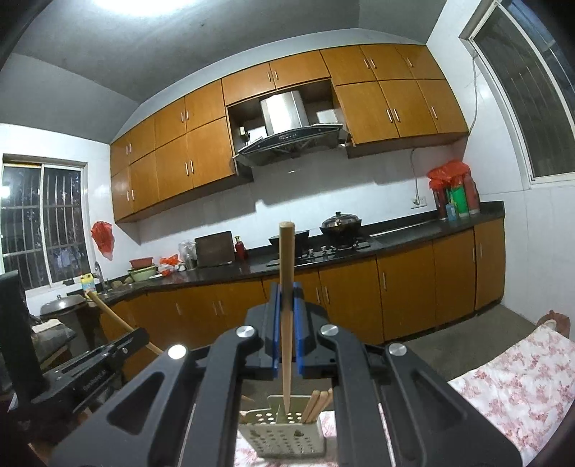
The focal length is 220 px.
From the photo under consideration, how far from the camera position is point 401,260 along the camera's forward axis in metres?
1.290

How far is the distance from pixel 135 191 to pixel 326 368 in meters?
2.454

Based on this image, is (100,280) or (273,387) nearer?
(273,387)

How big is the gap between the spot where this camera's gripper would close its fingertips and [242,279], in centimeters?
142.6

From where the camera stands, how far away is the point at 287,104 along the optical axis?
1599 mm

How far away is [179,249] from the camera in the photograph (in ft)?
6.816

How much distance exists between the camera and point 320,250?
156.5 cm

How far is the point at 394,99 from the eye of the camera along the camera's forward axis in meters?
1.376

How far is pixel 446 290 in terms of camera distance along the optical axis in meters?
1.239

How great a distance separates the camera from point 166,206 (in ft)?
6.739

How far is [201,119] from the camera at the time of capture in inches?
65.82

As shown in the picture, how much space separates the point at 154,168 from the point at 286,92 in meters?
1.419

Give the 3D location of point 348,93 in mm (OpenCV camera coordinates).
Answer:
(495, -1122, 1446)

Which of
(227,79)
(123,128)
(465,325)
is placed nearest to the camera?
(465,325)

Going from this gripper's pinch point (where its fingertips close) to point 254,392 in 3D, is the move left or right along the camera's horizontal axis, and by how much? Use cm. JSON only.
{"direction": "left", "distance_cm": 21.7}

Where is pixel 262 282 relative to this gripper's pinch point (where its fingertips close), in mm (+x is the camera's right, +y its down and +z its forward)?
(-161, 287, 1338)

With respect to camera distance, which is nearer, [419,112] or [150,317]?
[419,112]

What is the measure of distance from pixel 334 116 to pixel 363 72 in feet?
1.744

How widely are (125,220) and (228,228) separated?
50.75 inches

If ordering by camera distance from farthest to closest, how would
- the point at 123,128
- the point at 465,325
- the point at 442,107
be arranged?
1. the point at 123,128
2. the point at 442,107
3. the point at 465,325

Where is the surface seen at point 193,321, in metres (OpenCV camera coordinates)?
(-0.768, 0.722, 1.610)

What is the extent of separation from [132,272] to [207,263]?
941 millimetres

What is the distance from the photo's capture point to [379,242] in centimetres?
147.4

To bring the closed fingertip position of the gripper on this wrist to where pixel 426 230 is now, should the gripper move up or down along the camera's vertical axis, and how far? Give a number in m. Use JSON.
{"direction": "up", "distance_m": 0.069}

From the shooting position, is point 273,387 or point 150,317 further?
point 150,317

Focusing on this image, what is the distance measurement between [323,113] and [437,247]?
153.5 centimetres

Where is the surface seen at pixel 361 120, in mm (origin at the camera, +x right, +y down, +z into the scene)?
(573, -870, 1454)
